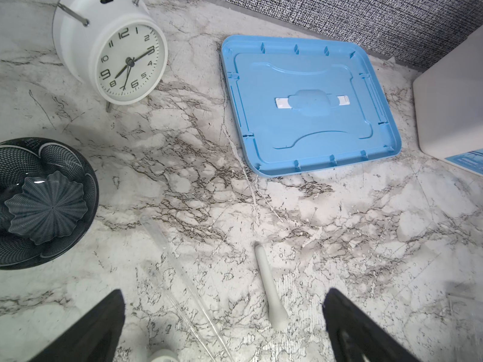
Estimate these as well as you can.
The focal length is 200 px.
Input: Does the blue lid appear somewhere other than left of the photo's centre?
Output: Yes.
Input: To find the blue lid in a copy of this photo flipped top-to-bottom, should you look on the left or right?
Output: Right.
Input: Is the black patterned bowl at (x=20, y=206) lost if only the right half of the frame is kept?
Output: Yes.
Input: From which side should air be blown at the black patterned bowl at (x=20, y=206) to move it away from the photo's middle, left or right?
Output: Right.
